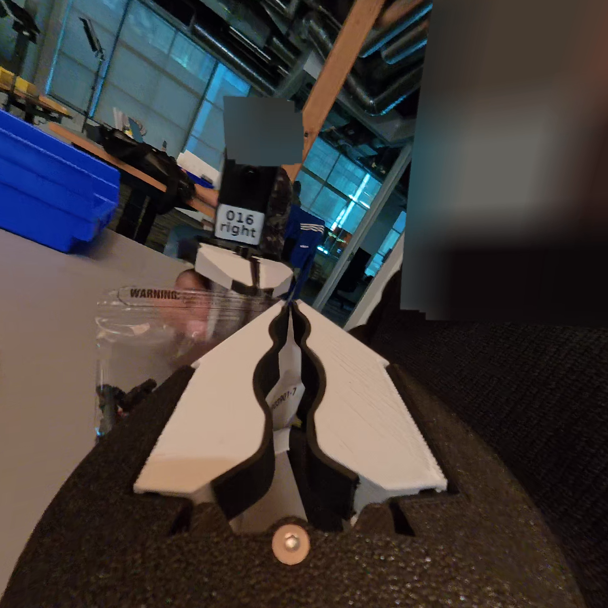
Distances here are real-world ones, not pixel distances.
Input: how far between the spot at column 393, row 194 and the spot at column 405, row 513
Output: 547 centimetres
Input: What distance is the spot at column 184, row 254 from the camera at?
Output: 22 centimetres
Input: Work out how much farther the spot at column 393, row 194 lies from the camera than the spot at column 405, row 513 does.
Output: 506 centimetres
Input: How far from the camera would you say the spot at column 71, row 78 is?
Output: 523 centimetres
